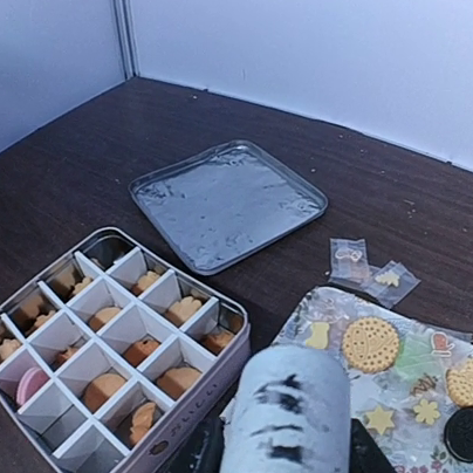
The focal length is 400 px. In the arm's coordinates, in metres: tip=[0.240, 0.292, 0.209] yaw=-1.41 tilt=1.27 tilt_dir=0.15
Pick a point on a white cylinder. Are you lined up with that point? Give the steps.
White cylinder: at (289, 429)
Going straight down, the gripper lands at: (280, 436)
Gap right in the image ≈ 0.001 m
Gap up in the image ≈ -0.009 m
Image right, in the arm's axes = (cos(yaw), sin(yaw)) = (cos(-1.41), sin(-1.41)) = (0.160, -0.987)
Image up, in the arm's axes = (-sin(yaw), cos(yaw)) = (0.987, 0.160)
Move = gap right × image right + gap up × image up = 0.001 × (0.160, -0.987) + (-0.009) × (0.987, 0.160) = (-0.009, -0.002) m
Target = tip + move = (0.240, 0.292) + (-0.009, -0.002) = (0.231, 0.290) m
Length of the move = √((-0.009)² + (-0.002)²) = 0.009 m
Lined up (within 0.02 m)? 0.009 < 0.02, so yes
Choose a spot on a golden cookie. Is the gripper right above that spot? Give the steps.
Golden cookie: at (370, 338)
Going straight down, the gripper lands at: (280, 436)
Gap right in the image ≈ 0.079 m
Gap up in the image ≈ 0.140 m
Image right, in the arm's axes = (cos(yaw), sin(yaw)) = (cos(-1.41), sin(-1.41)) = (0.160, -0.987)
Image up, in the arm's axes = (-sin(yaw), cos(yaw)) = (0.987, 0.160)
Move = gap right × image right + gap up × image up = 0.079 × (0.160, -0.987) + 0.140 × (0.987, 0.160) = (0.151, -0.056) m
Target = tip + move = (0.240, 0.292) + (0.151, -0.056) = (0.391, 0.236) m
Length of the move = √(0.151² + (-0.056)²) = 0.161 m
Lined up (within 0.02 m)? 0.161 ≥ 0.02, so no
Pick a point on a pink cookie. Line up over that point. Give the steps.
Pink cookie: at (35, 378)
Going straight down, the gripper lands at: (280, 436)
Gap right in the image ≈ -0.184 m
Gap up in the image ≈ 0.079 m
Image right, in the arm's axes = (cos(yaw), sin(yaw)) = (cos(-1.41), sin(-1.41)) = (0.160, -0.987)
Image up, in the arm's axes = (-sin(yaw), cos(yaw)) = (0.987, 0.160)
Move = gap right × image right + gap up × image up = -0.184 × (0.160, -0.987) + 0.079 × (0.987, 0.160) = (0.049, 0.194) m
Target = tip + move = (0.240, 0.292) + (0.049, 0.194) = (0.289, 0.486) m
Length of the move = √(0.049² + 0.194²) = 0.200 m
Lined up before the move (within 0.02 m)? 0.200 ≥ 0.02, so no
